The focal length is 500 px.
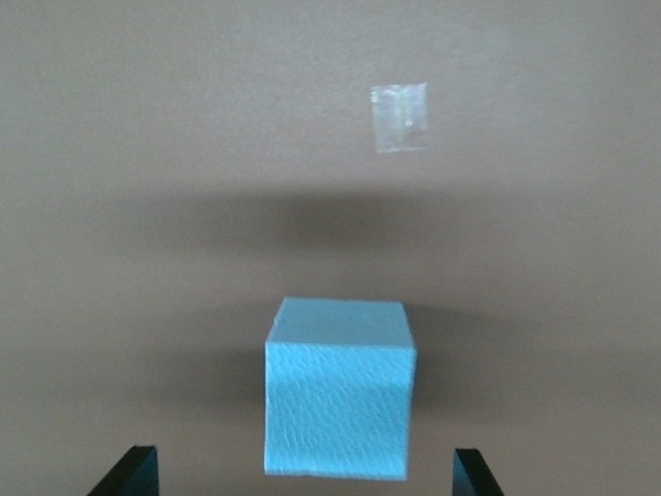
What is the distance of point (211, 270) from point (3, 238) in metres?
0.112

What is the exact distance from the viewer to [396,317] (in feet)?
0.802

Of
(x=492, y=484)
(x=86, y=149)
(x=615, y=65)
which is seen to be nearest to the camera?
(x=492, y=484)

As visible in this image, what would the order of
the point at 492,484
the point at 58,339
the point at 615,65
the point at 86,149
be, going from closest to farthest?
1. the point at 492,484
2. the point at 615,65
3. the point at 86,149
4. the point at 58,339

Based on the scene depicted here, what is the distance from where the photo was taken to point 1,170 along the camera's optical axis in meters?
0.260

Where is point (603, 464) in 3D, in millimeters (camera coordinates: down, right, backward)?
(125, 159, -281)

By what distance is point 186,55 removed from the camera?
243 millimetres

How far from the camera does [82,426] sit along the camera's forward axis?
0.291 metres

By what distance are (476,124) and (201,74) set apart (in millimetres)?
135

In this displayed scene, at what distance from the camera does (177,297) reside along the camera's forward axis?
0.271 meters

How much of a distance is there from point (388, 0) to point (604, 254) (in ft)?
0.541

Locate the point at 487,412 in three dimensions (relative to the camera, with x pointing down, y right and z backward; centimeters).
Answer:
(9.3, 8.8, -27.7)

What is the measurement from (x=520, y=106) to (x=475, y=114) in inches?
0.86

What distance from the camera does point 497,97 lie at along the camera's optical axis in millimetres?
241

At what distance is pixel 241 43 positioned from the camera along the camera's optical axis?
0.241m

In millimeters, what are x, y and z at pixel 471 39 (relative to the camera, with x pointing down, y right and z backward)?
(-97, 66, -235)

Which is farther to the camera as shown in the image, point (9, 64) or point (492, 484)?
point (9, 64)

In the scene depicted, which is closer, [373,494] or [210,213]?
[210,213]

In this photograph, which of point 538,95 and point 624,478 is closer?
point 538,95

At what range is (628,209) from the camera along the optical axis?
249mm

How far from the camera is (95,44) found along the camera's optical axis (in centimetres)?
24.4

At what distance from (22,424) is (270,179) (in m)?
0.209

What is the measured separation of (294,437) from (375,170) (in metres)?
0.131
